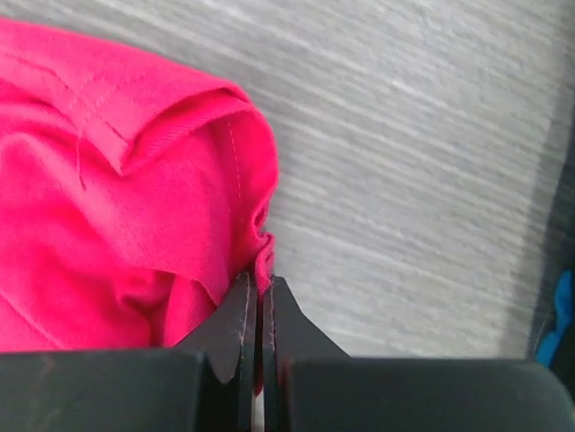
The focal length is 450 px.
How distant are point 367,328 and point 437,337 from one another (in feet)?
0.094

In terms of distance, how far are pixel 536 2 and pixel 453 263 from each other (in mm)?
101

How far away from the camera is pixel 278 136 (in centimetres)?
15.2

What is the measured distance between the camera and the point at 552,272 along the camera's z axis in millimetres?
180

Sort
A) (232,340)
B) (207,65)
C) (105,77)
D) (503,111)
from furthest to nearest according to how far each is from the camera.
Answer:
(503,111) > (207,65) > (105,77) > (232,340)

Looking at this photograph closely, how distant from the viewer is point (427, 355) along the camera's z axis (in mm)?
170

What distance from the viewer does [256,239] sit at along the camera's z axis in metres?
0.141

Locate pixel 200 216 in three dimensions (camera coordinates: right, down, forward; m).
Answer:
(-0.025, 0.000, 0.130)

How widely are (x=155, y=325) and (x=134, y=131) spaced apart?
61mm

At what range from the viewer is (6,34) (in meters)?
0.123

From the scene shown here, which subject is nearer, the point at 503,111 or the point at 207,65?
the point at 207,65

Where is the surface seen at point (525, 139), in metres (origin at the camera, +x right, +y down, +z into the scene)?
(0.089, -0.029, 0.173)

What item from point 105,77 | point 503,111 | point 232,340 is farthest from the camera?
point 503,111

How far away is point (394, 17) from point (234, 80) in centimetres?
6.0

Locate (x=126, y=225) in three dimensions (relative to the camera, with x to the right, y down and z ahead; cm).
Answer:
(-4.4, 0.3, 12.3)

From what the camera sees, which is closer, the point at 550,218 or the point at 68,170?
the point at 68,170

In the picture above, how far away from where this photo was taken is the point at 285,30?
15.0 cm

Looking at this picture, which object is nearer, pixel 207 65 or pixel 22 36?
pixel 22 36

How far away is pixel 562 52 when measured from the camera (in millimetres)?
175

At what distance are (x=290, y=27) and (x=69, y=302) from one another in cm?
11.1

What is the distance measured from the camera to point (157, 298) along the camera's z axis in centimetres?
13.8

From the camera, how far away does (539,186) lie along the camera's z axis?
0.176 m

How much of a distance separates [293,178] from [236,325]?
2.64 inches
